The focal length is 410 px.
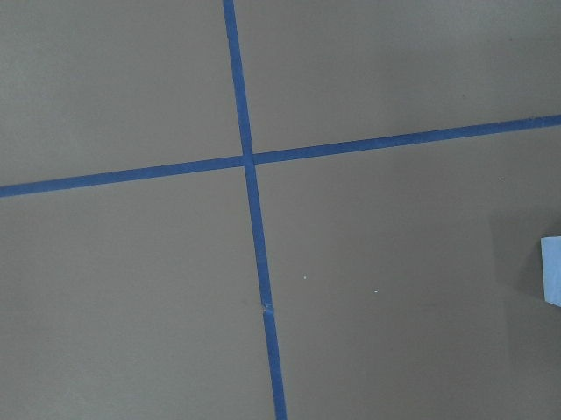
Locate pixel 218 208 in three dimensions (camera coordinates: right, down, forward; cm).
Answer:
(-5.7, -0.3, 37.4)

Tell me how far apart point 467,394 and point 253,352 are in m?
0.20

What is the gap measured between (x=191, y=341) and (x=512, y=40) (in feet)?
1.35

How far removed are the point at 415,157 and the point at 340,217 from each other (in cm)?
8.9

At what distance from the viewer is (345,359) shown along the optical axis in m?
0.37

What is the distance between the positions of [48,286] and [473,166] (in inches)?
15.95

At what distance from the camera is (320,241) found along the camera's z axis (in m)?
0.38

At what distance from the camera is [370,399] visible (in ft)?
1.22

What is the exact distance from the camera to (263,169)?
37.6 centimetres

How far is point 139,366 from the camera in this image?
36.8 centimetres

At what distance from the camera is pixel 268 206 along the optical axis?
0.38 meters

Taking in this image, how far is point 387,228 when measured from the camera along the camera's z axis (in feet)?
1.24

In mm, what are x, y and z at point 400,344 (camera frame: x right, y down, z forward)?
(109, 121, 374)

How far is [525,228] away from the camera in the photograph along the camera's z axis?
380mm

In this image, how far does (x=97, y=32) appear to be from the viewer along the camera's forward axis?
0.38m

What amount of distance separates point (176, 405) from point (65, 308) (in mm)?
133

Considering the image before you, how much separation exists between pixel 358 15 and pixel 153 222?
0.27 m

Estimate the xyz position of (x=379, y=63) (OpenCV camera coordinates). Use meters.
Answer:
(0.093, -0.140, 0.382)
